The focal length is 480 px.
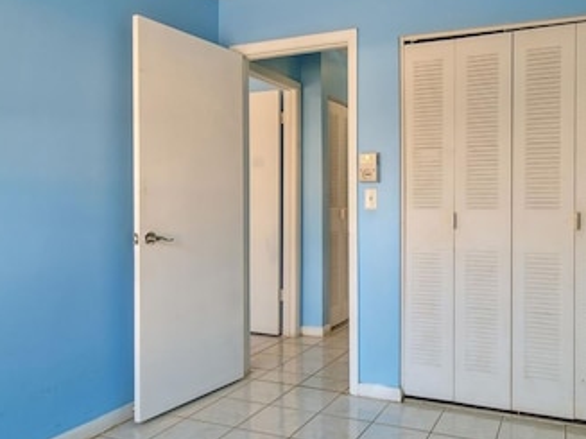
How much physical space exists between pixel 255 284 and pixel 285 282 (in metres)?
0.29

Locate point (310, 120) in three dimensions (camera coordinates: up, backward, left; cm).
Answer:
(86, -414, -18)

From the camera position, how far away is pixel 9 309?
87.2 inches

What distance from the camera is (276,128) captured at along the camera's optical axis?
4117 millimetres

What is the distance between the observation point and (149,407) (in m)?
2.64

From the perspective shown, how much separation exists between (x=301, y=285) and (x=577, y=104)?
8.76 ft

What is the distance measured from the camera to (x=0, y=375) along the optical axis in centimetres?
219

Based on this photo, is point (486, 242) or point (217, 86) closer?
point (486, 242)

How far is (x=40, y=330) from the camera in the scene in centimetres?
233

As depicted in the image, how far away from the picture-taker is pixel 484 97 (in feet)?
7.93

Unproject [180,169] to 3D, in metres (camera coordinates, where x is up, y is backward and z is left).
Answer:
(0.28, -2.74, 0.59)

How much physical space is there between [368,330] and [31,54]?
7.11 ft

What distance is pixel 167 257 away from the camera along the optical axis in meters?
2.69

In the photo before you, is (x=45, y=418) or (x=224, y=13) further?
(x=224, y=13)

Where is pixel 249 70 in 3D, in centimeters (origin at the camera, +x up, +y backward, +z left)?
(108, -350, 28)

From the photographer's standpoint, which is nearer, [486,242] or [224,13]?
[486,242]

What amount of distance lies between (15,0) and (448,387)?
2.78 metres

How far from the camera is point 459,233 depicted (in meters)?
2.53

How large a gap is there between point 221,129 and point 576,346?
232 centimetres

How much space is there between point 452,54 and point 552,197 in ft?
3.09

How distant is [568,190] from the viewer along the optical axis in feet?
7.28
